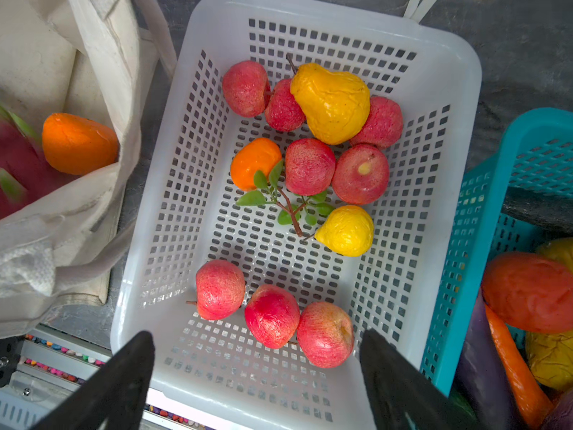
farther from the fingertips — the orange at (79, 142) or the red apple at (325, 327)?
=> orange
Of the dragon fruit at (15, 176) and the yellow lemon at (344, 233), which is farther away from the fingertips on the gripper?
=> dragon fruit
